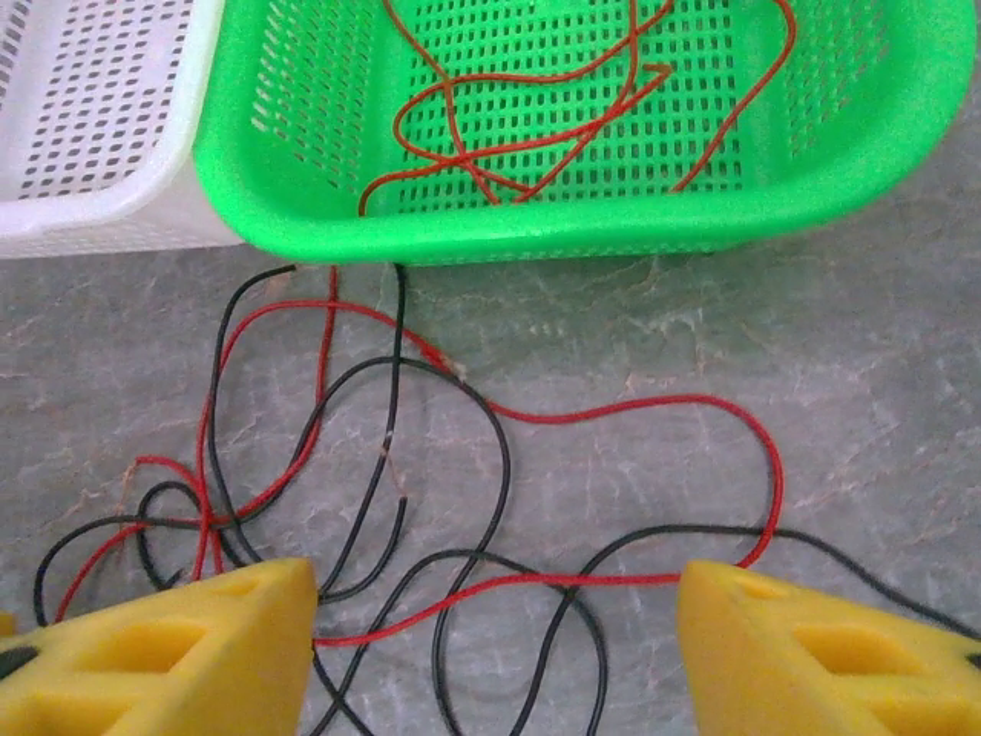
Please report the left/right offset of the green basket located at (613, 230) from the gripper. (Unit: metres)
0.04 m right
Would moving the gripper 0.2 m in its pointing direction leave it still before the green basket located at (613, 230)?
Nope
What vertical offset, in the gripper frame, lies between the green basket located at (613, 230) and the gripper's approach axis in metres?
0.03 m up
